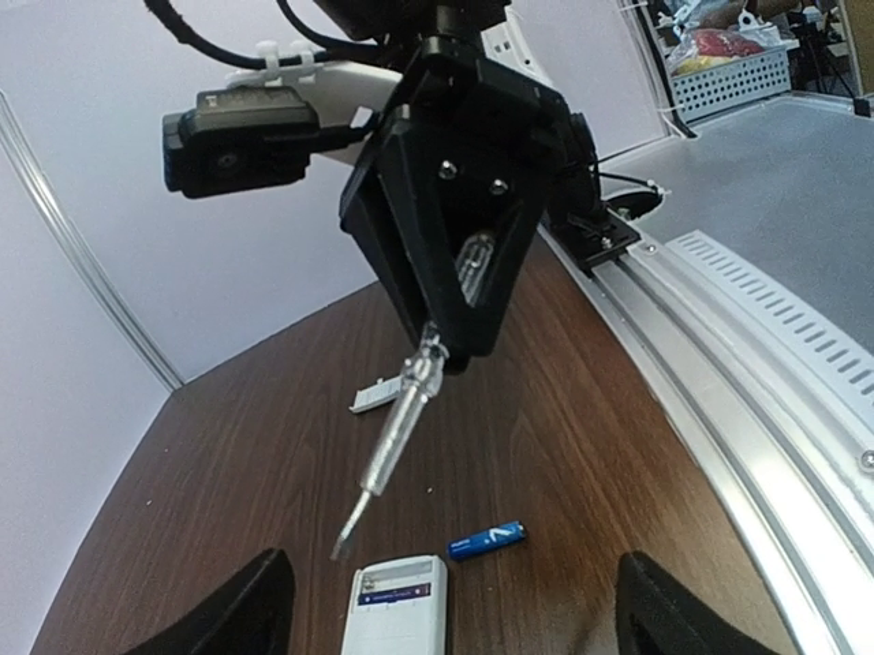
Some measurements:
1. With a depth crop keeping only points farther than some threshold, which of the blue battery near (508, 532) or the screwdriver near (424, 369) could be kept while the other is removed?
The blue battery
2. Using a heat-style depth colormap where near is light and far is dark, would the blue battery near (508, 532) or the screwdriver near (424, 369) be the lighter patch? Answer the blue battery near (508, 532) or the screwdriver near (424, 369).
The screwdriver
